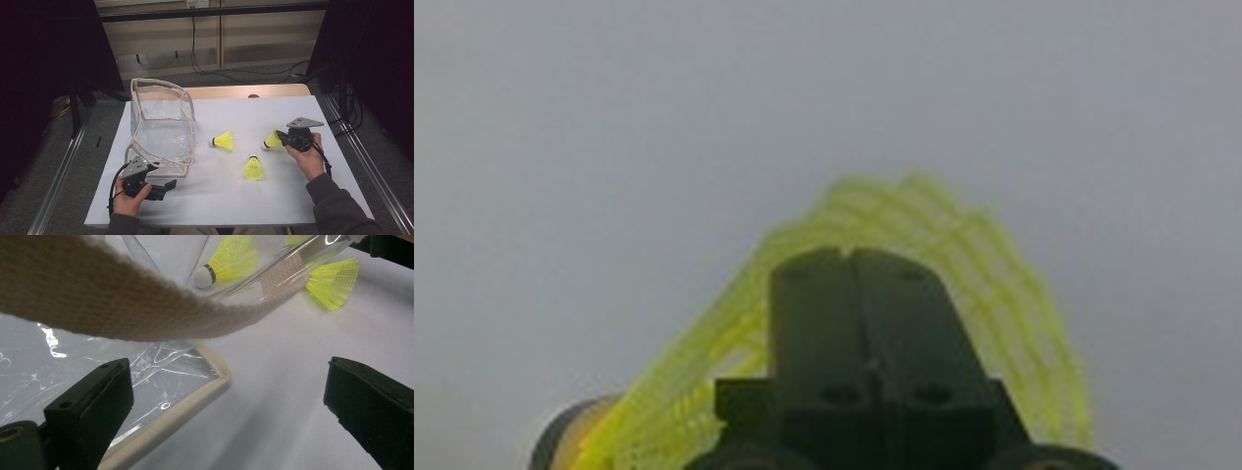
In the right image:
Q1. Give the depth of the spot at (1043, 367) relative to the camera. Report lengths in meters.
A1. 0.176 m

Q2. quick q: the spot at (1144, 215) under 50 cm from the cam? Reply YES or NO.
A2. YES

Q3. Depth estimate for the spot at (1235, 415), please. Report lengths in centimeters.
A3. 17.4 cm

